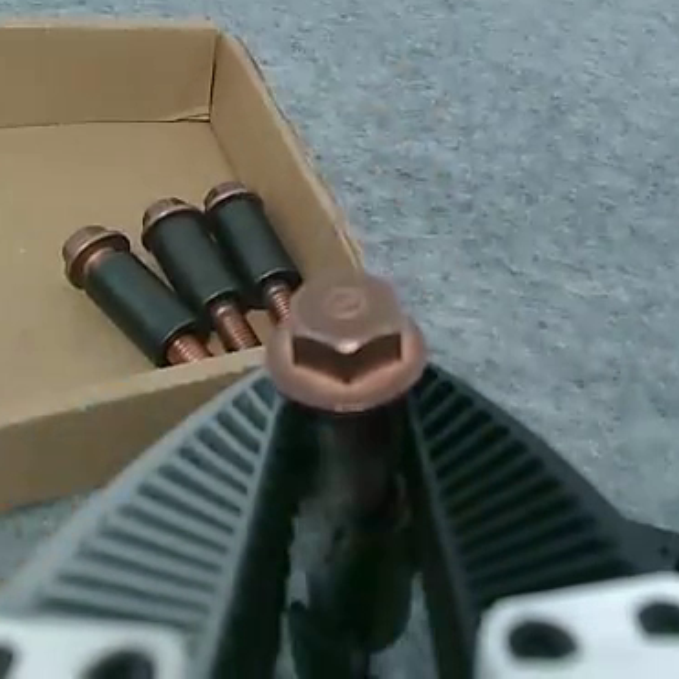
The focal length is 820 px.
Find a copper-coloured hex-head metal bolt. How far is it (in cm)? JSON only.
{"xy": [103, 268], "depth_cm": 23.6}
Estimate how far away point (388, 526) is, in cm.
12.4
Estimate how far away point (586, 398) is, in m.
0.265
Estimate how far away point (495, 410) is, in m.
0.107
